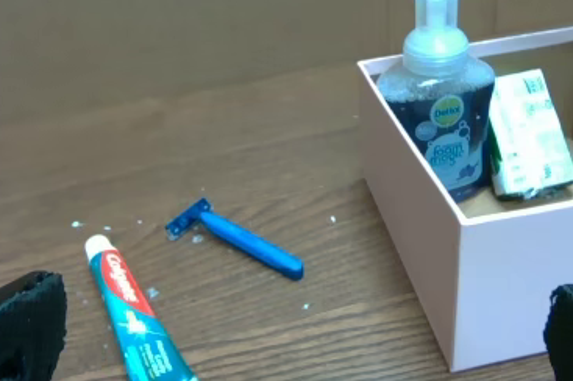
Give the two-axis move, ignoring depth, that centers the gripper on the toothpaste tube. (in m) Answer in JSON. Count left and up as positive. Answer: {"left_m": 0.073, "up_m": -0.167}
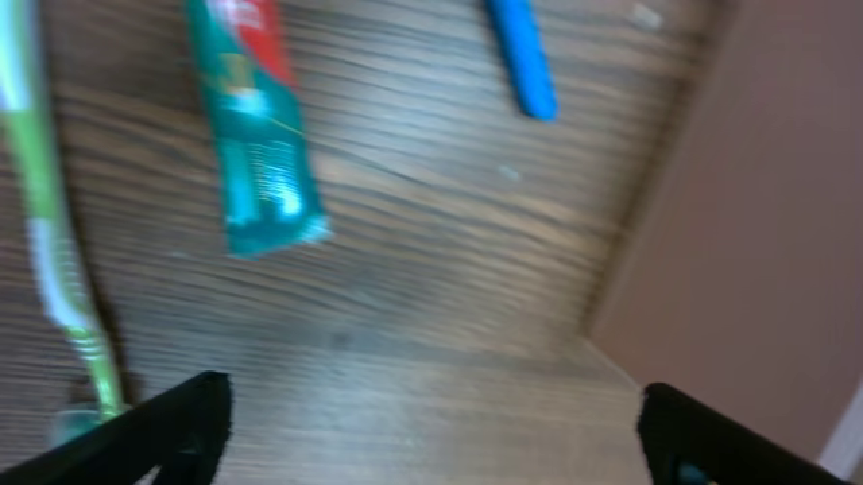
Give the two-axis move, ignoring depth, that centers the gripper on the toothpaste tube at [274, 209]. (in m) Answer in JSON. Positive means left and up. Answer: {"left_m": 0.053, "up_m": 0.017}
